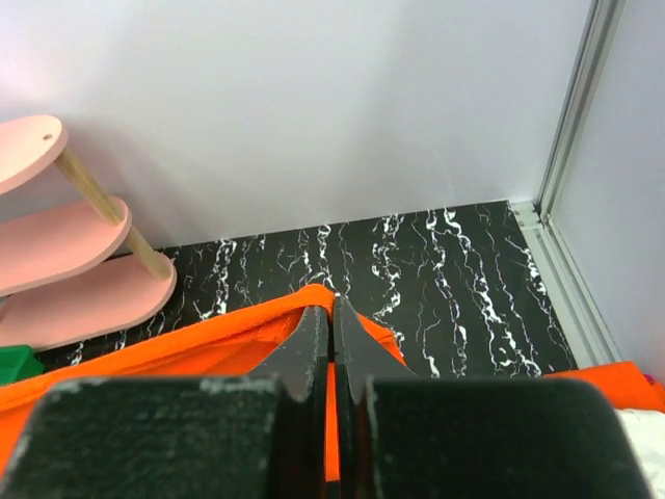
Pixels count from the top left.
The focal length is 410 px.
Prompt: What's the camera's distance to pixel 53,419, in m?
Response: 0.032 m or so.

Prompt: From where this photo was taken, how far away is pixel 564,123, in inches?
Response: 26.1 in.

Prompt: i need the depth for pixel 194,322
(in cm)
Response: That's 76.3 cm.

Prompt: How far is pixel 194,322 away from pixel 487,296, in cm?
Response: The distance is about 53.0 cm.

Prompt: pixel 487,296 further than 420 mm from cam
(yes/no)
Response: yes

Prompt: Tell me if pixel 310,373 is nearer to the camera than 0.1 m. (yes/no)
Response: yes

